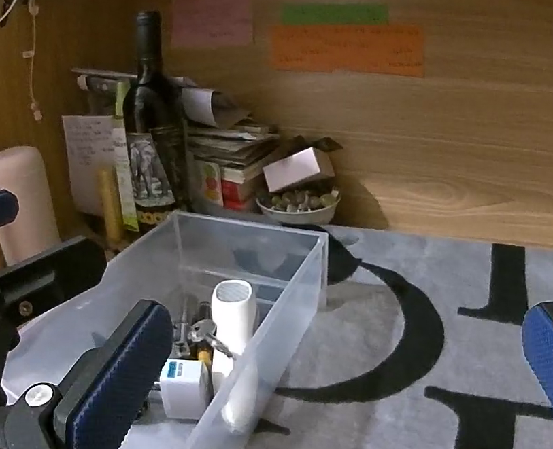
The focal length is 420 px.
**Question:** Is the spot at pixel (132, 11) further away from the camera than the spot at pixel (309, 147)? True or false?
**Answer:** true

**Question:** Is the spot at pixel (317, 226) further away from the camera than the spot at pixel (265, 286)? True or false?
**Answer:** true

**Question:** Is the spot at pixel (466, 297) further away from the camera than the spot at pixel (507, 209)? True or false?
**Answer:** false

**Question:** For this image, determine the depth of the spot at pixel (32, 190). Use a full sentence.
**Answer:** The distance between the camera and the spot at pixel (32, 190) comes out to 0.430 m.

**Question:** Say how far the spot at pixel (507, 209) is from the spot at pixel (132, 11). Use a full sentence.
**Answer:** As the crow flies, the spot at pixel (507, 209) to the spot at pixel (132, 11) is 0.645 m.

